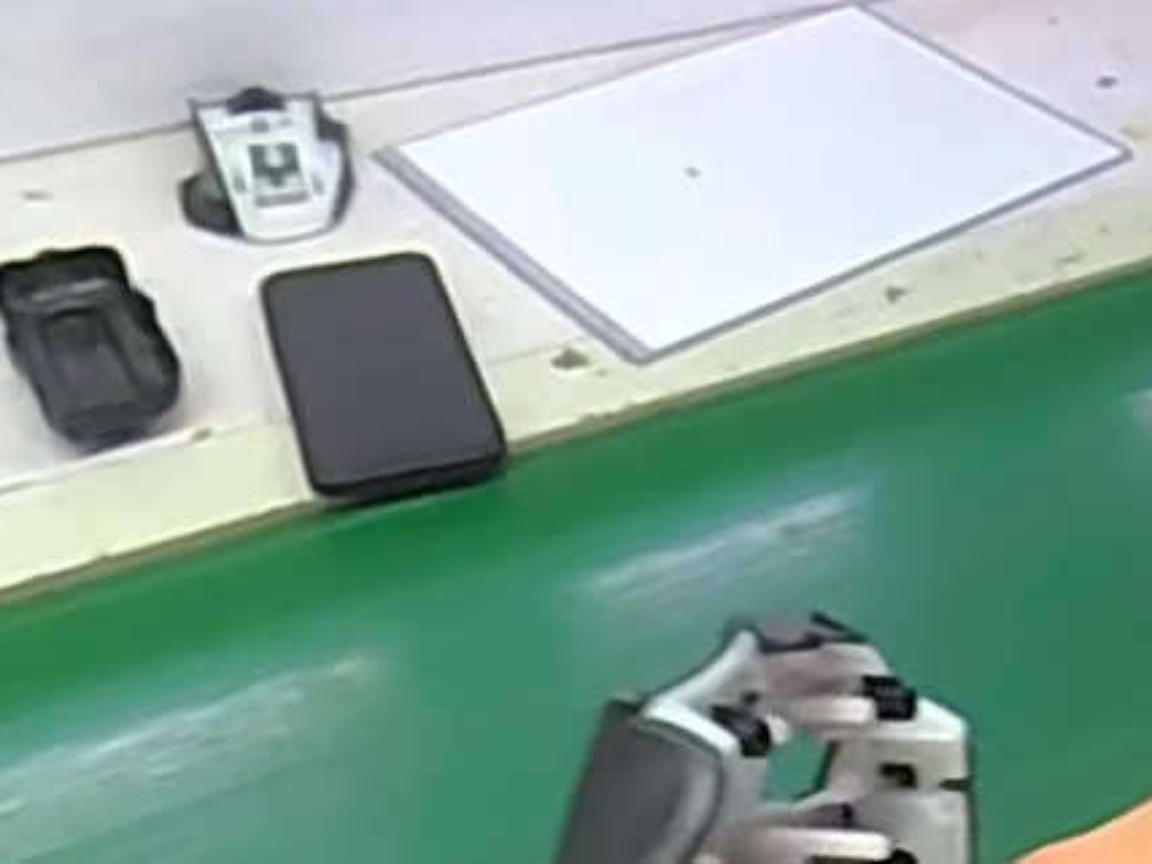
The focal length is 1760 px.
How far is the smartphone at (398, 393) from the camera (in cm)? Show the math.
Edge pixels: (352, 259), (416, 494)
Actual span across the line of sight ≈ 9.8 cm
Span in the image = √((416 − 352)² + (494 − 259)²) = 244 px
Distance = focal length × actual span / span in the image = 1760 × 9.8 / 244 = 70.7 cm
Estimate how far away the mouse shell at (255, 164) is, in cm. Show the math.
Edge pixels: (179, 186), (352, 186)
Actual span across the line of sight ≈ 7.8 cm
Span in the image = 352 − 179 = 173 px
Distance = focal length × actual span / span in the image = 1760 × 7.8 / 173 = 79.4 cm
